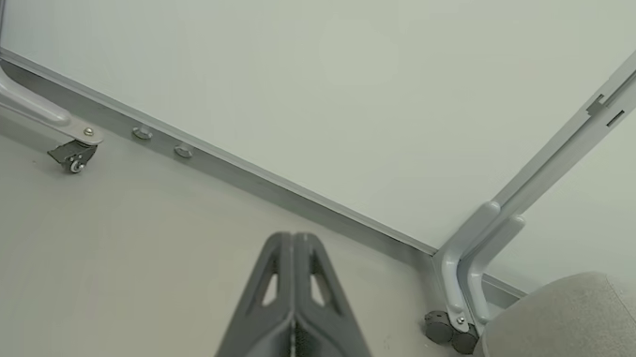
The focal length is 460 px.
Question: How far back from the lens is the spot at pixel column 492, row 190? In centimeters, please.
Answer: 93.4 cm.

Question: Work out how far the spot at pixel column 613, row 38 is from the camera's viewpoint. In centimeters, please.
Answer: 78.2 cm.

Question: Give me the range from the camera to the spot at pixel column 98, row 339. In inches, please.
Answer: 21.4 in.

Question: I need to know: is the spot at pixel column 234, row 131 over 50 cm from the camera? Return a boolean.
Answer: True

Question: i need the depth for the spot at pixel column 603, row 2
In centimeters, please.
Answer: 75.0 cm.

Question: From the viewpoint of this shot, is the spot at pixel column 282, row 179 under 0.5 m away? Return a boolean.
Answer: False

